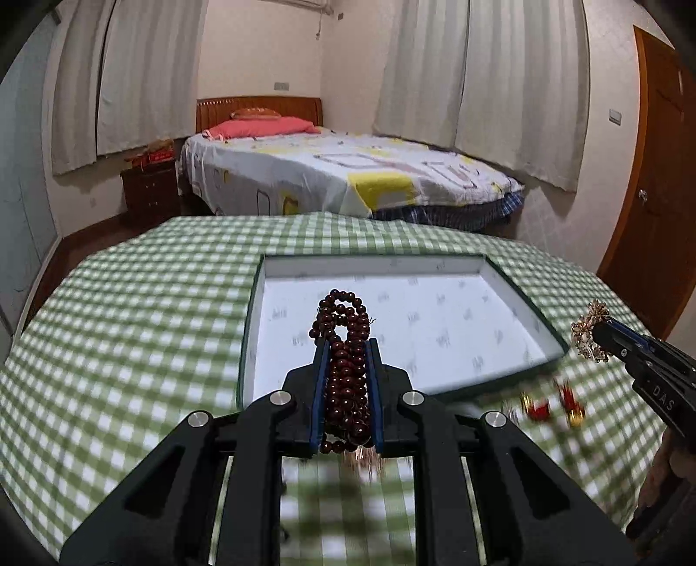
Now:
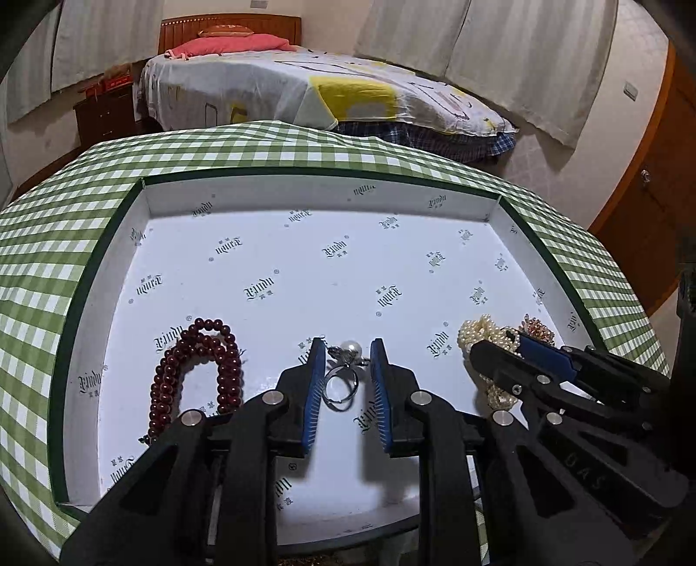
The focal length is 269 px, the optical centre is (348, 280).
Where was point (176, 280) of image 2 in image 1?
[296, 313]
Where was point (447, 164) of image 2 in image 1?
[454, 235]
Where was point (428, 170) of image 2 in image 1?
[437, 245]
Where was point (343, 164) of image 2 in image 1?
[381, 248]
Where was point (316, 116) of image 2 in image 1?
[355, 208]
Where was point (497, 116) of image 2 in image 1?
[503, 177]
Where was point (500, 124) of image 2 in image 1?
[506, 185]
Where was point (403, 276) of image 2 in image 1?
[422, 309]
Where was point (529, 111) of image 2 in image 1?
[531, 165]
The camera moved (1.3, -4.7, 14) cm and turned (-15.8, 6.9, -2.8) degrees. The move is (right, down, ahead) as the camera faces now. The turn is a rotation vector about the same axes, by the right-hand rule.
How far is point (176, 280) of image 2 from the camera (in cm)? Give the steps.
Match in image 1: (296, 313)
Lens distortion: too large to triangulate
Depth by eye ≈ 13.8 cm
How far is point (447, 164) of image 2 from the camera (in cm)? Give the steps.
Match in image 1: (454, 235)
Lens distortion: too large to triangulate
Depth by eye ≈ 41.5 cm
